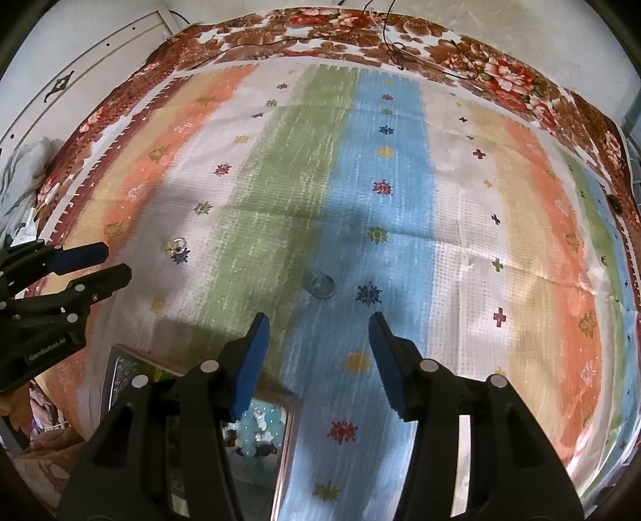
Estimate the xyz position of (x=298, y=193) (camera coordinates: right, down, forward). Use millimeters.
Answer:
(-24, -70, 254)

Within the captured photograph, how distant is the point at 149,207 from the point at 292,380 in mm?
262

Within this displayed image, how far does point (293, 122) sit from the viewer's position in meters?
0.31

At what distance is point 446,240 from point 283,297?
0.559ft

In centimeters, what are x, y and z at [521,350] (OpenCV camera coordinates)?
(20.7, 9.4, 17.7)

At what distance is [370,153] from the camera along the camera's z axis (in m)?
0.28

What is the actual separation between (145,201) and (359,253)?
27.6cm

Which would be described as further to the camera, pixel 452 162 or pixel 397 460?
pixel 452 162

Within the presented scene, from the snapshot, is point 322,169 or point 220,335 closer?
point 220,335

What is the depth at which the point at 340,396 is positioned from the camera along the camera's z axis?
0.564ft

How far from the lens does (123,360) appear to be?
133 millimetres

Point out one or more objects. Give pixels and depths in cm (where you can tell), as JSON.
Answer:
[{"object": "open jewelry box", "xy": [264, 432], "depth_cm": 15.4}, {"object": "thin black cable", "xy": [384, 30]}]

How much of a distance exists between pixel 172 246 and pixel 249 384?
0.678 feet

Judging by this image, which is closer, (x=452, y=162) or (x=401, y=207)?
(x=401, y=207)

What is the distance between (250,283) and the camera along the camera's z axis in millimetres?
214

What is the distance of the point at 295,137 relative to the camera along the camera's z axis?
0.29 metres

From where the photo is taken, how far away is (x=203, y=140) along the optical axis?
30.0cm

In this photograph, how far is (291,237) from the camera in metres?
0.23
